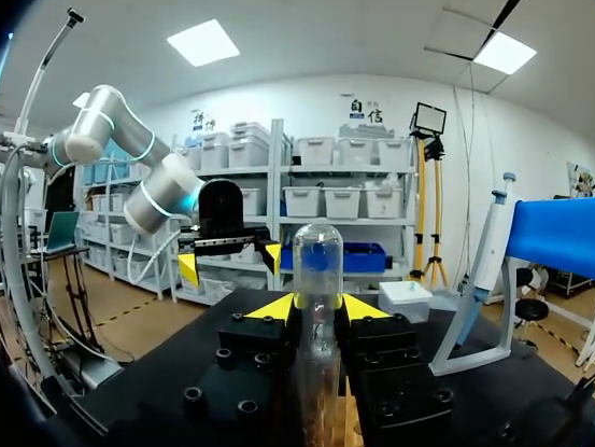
**Question:** distance from pixel (157, 107) to pixel (250, 276) in m?
**Answer:** Straight line: 3.00 meters.

**Question:** I'd like to know how much farther pixel (157, 329) is than pixel (249, 236) from where the camera is. I need it in m.
**Answer:** 1.21 meters more distance.

**Question:** From where the camera sits, does pixel (250, 276) lie nearer than pixel (157, 107)?
**Answer:** yes

**Question:** Judging from the image, how far is pixel (249, 236) from pixel (127, 175) in m?
**Answer:** I get 3.17 meters.

**Question:** What's the depth of pixel (258, 185) in this frame in m?
**Answer:** Pixel (258, 185) sits about 2.35 meters away.

**Question:** How distant is pixel (495, 97) from pixel (157, 329) in m?
**Answer:** roughly 4.66 meters

**Question:** Tell me the distance between the camera and pixel (127, 175). I need it in m.
**Answer:** Close to 2.42 meters.

**Question:** Tell me the distance from the viewpoint to pixel (495, 97). I need it in m.
**Answer:** I'd say 1.80 meters.

